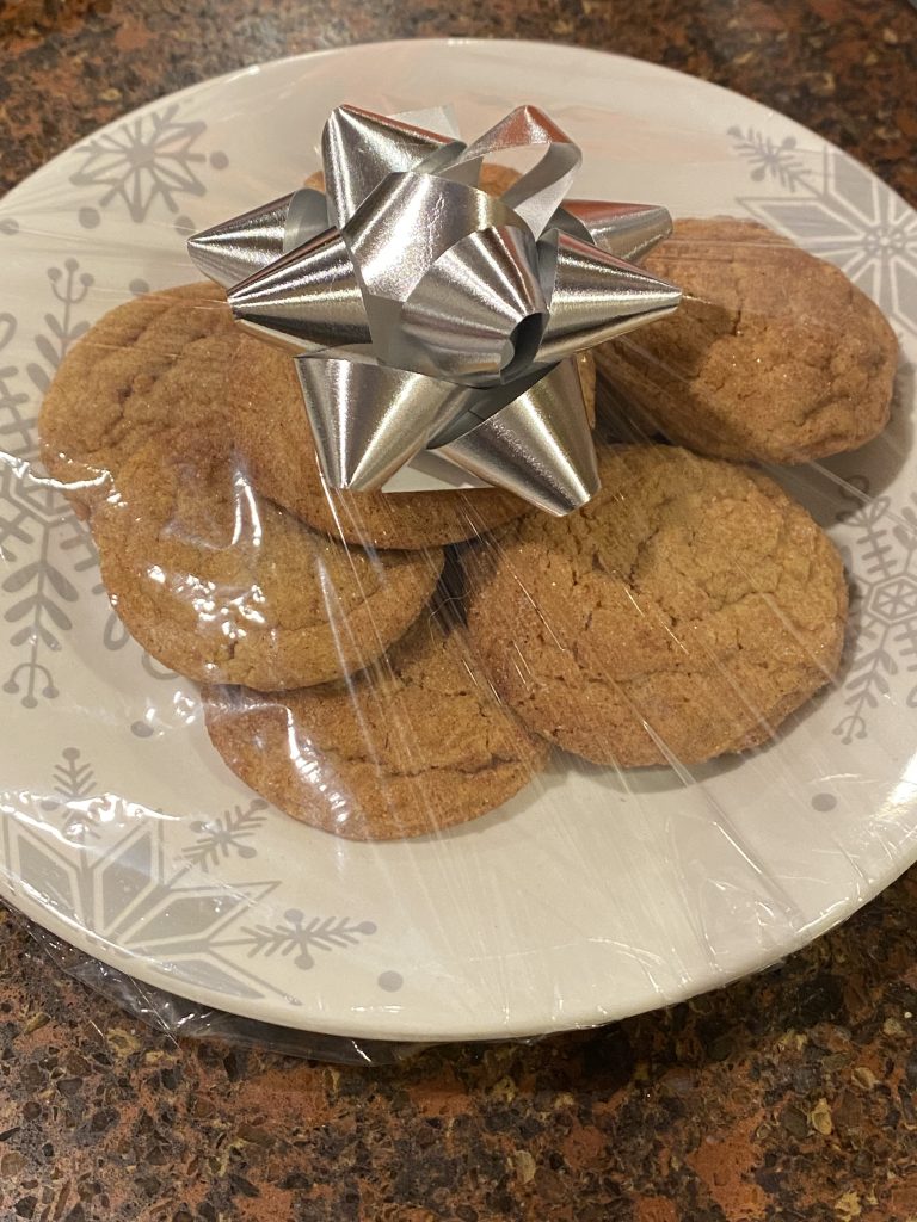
<question>What depth does the camera see the sugar-coated cookie at (660, 611) at?</question>
<answer>Approximately 33.2 centimeters.</answer>
<question>Of the surface at (713, 4) and the surface at (10, 390), which is a longer way from the camera?</question>
<answer>I'd go with the surface at (713, 4).</answer>
<question>Tell me how far it is between the sugar-coated cookie at (660, 611) and the surface at (97, 850).</question>
<answer>It comes to 12.3 centimeters.</answer>
<question>Looking at this photo, what's the depth of the surface at (97, 850)?</question>
<answer>Estimated at 32.8 centimeters.</answer>
<question>Tell me the distance from the camera to the surface at (463, 1014).</question>
<answer>Around 31.4 centimeters.</answer>
